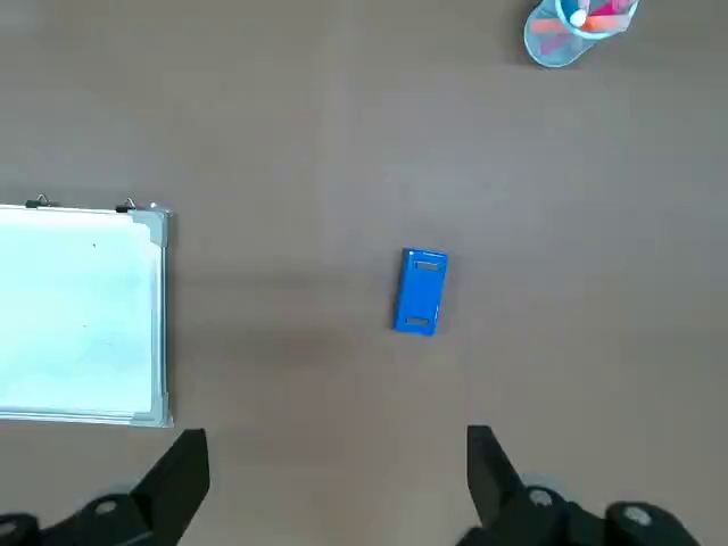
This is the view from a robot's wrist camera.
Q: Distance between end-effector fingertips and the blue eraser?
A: The gap is 41.4 cm.
